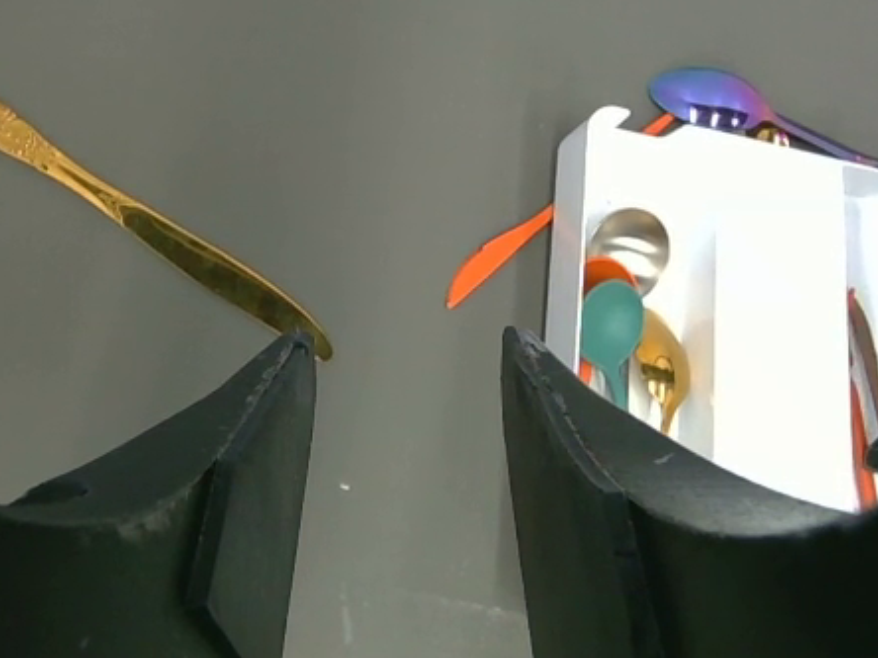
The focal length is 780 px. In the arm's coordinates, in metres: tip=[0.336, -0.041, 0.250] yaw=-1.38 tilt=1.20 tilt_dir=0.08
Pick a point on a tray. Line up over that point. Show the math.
Tray: at (766, 307)
Where the gripper would land: (278, 437)
Error right in the picture ≈ 0.272 m
Error up in the picture ≈ 0.076 m
Picture right, in the arm's axes = (cos(yaw), sin(yaw)) = (cos(-1.38), sin(-1.38)) = (0.190, -0.982)
Picture up, in the arm's axes = (-sin(yaw), cos(yaw)) = (0.982, 0.190)
Move = error right * picture right + error up * picture up = 0.272 * (0.190, -0.982) + 0.076 * (0.982, 0.190) = (0.126, -0.253) m
New position = tip + move = (0.336, -0.041) + (0.126, -0.253) = (0.462, -0.294) m
Distance to move = sqrt(0.126^2 + (-0.253)^2) = 0.283 m
Lined up to begin with (within 0.02 m)? 0.283 >= 0.02, so no
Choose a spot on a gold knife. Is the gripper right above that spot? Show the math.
Gold knife: at (113, 208)
Where the gripper would land: (278, 437)
Error right in the picture ≈ -0.085 m
Error up in the picture ≈ 0.105 m
Picture right, in the arm's axes = (cos(yaw), sin(yaw)) = (cos(-1.38), sin(-1.38)) = (0.190, -0.982)
Picture up, in the arm's axes = (-sin(yaw), cos(yaw)) = (0.982, 0.190)
Move = error right * picture right + error up * picture up = -0.085 * (0.190, -0.982) + 0.105 * (0.982, 0.190) = (0.087, 0.103) m
New position = tip + move = (0.336, -0.041) + (0.087, 0.103) = (0.423, 0.062) m
Distance to move = sqrt(0.087^2 + 0.103^2) = 0.135 m
Lined up (within 0.02 m)? 0.135 >= 0.02, so no
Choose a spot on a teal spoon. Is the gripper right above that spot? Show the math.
Teal spoon: at (612, 327)
Where the gripper would land: (278, 437)
Error right in the picture ≈ 0.158 m
Error up in the picture ≈ 0.053 m
Picture right, in the arm's axes = (cos(yaw), sin(yaw)) = (cos(-1.38), sin(-1.38)) = (0.190, -0.982)
Picture up, in the arm's axes = (-sin(yaw), cos(yaw)) = (0.982, 0.190)
Move = error right * picture right + error up * picture up = 0.158 * (0.190, -0.982) + 0.053 * (0.982, 0.190) = (0.082, -0.145) m
New position = tip + move = (0.336, -0.041) + (0.082, -0.145) = (0.418, -0.186) m
Distance to move = sqrt(0.082^2 + (-0.145)^2) = 0.167 m
Lined up (within 0.02 m)? 0.167 >= 0.02, so no
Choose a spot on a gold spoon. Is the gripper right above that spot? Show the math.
Gold spoon: at (657, 366)
Where the gripper would land: (278, 437)
Error right in the picture ≈ 0.194 m
Error up in the picture ≈ 0.038 m
Picture right, in the arm's axes = (cos(yaw), sin(yaw)) = (cos(-1.38), sin(-1.38)) = (0.190, -0.982)
Picture up, in the arm's axes = (-sin(yaw), cos(yaw)) = (0.982, 0.190)
Move = error right * picture right + error up * picture up = 0.194 * (0.190, -0.982) + 0.038 * (0.982, 0.190) = (0.074, -0.183) m
New position = tip + move = (0.336, -0.041) + (0.074, -0.183) = (0.410, -0.224) m
Distance to move = sqrt(0.074^2 + (-0.183)^2) = 0.197 m
Lined up (within 0.02 m)? 0.197 >= 0.02, so no
